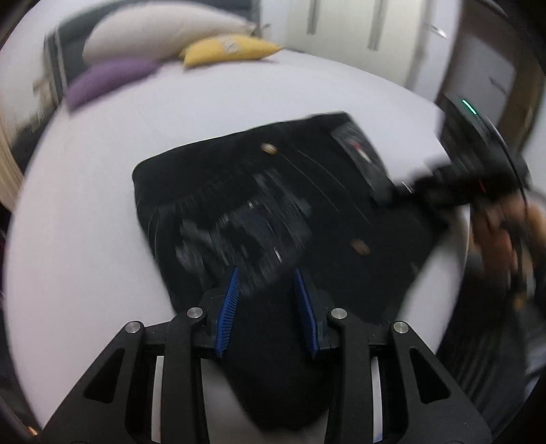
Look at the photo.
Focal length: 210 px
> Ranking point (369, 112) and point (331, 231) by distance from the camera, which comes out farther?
point (369, 112)
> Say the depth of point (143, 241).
170 millimeters
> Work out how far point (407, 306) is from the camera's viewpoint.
133 millimeters
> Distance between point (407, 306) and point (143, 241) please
238 millimeters
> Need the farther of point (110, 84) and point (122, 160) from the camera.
point (110, 84)
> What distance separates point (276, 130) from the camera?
202 millimeters
